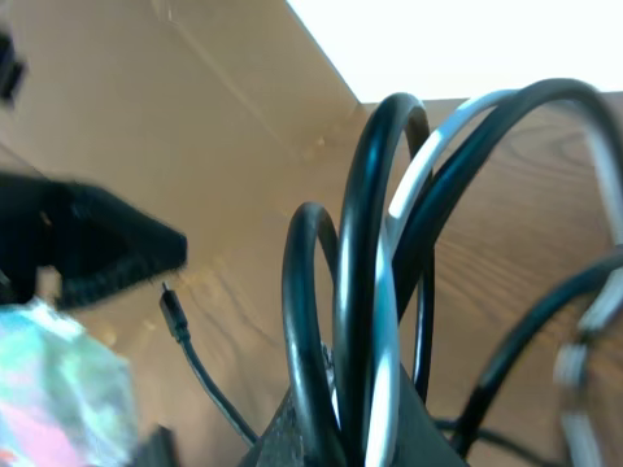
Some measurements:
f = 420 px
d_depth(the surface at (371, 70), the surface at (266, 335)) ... 25.2cm.
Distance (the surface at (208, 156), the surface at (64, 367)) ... 54.4cm.
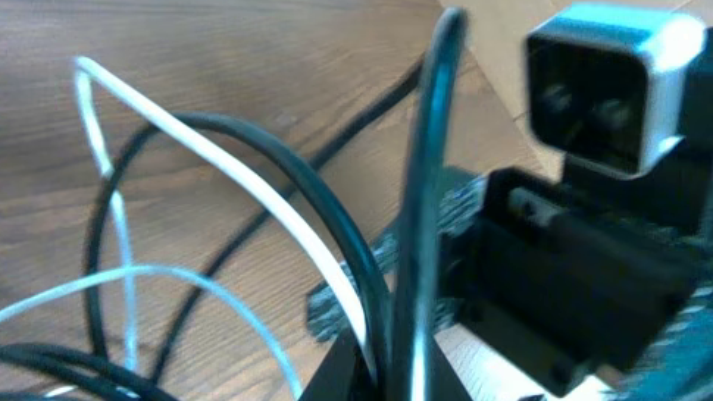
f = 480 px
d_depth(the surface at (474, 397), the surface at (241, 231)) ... 8.2cm.
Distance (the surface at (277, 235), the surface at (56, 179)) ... 18.7cm.
